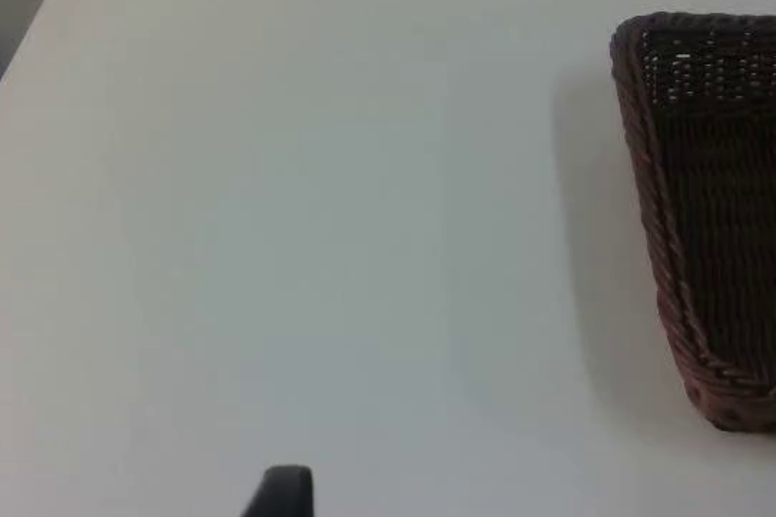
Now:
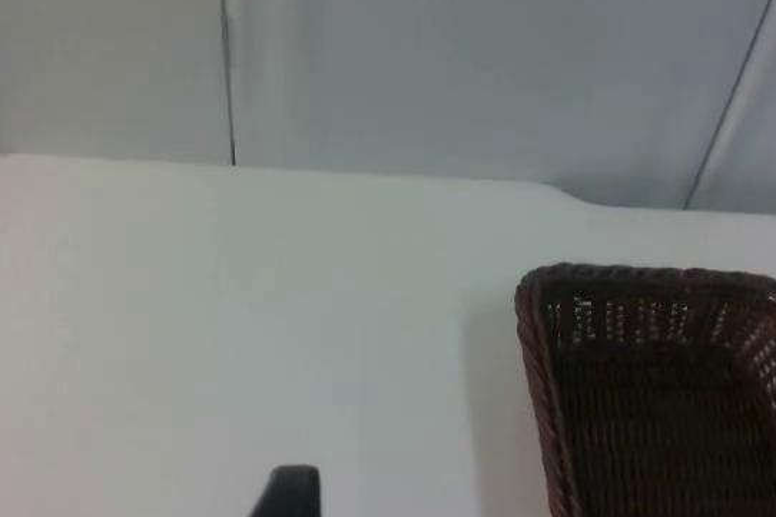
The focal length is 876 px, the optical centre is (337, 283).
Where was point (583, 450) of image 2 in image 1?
[678, 195]
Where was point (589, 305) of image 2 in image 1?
[687, 58]
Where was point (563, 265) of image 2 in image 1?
[661, 14]
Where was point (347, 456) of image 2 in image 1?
[436, 205]
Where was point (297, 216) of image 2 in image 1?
[380, 1]
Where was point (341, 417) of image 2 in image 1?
[429, 173]
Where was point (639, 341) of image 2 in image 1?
[739, 98]
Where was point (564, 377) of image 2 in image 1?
[659, 132]
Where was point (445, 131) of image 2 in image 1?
out of view
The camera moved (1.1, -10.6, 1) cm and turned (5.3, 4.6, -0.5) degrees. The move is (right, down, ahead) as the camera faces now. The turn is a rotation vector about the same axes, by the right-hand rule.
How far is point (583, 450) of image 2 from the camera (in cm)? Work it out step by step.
Match in image 1: (678, 195)
Lens distortion: small
Corrected for the turn = (678, 195) rotated by (-5.3, -4.6, 0.5) degrees = (598, 280)
Disparity in y = 280 − 450 = -170 px
Pixels from centre = 280 − 283 = -3 px
Depth = (focal length × move down − pixels from centre × move ahead) / disparity = (876 × (-10.6) − (-3) × 1) / (-170) = (-9285.6 − (-3)) / (-170) = -9282.6 / (-170) = 54.6 cm
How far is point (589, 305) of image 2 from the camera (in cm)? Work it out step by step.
Match in image 1: (687, 58)
Lens distortion: small
Corrected for the turn = (687, 58) rotated by (-5.3, -4.6, 0.5) degrees = (604, 150)
Disparity in y = 150 − 305 = -155 px
Pixels from centre = 150 − 283 = -133 px
Depth = (focal length × move down − pixels from centre × move ahead) / disparity = (876 × (-10.6) − (-133) × 1) / (-155) = (-9285.6 − (-133)) / (-155) = -9152.6 / (-155) = 59.0 cm
